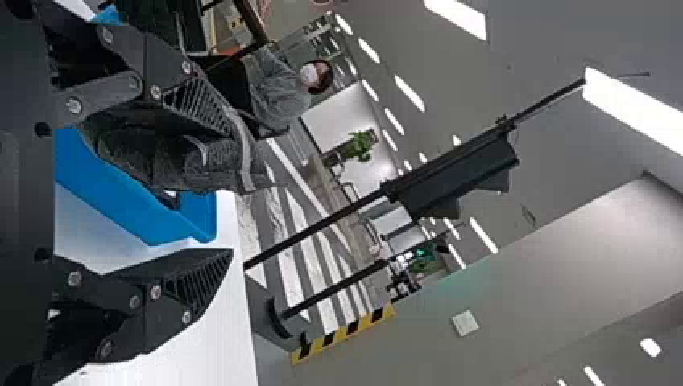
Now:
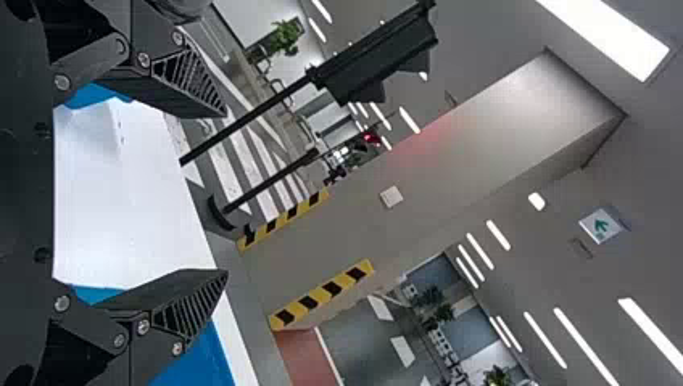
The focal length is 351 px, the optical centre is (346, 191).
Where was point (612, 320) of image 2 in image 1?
out of view
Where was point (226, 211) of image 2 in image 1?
[284, 316]
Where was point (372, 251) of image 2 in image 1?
out of view
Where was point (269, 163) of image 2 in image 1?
[334, 266]
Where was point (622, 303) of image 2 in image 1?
out of view
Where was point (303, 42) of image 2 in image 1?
[376, 150]
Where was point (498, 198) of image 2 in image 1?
[597, 343]
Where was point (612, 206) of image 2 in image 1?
out of view
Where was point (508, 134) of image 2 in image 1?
[606, 264]
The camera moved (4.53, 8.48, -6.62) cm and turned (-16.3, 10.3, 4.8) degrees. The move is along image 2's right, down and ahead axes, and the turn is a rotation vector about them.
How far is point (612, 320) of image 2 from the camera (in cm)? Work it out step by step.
Match in image 1: out of view, so can't triangulate
Depth by eye ≈ 414.7 cm
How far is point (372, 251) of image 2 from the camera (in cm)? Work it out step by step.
Match in image 1: out of view, so can't triangulate
Depth by eye ≈ 234.5 cm
